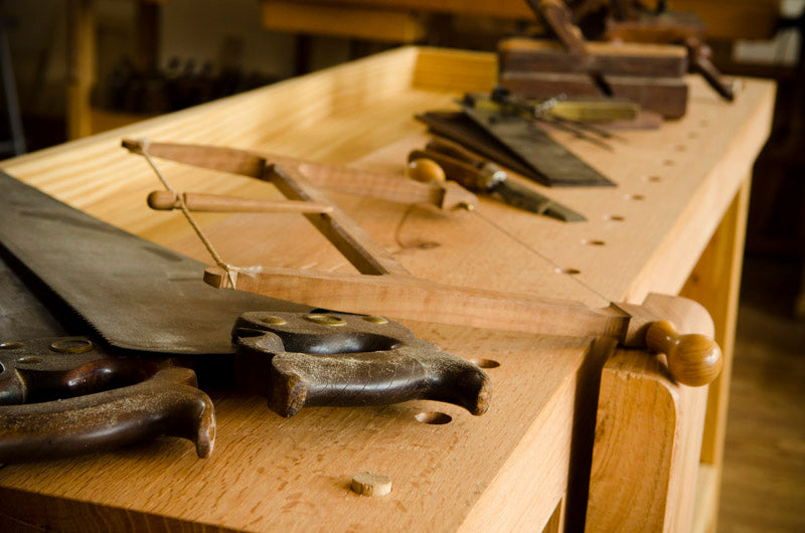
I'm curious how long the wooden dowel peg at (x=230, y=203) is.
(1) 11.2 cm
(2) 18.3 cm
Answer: (1) 11.2 cm
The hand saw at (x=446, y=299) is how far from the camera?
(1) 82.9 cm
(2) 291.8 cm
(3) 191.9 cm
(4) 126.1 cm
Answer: (1) 82.9 cm
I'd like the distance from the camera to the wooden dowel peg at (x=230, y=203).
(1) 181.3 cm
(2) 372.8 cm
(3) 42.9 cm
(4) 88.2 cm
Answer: (4) 88.2 cm
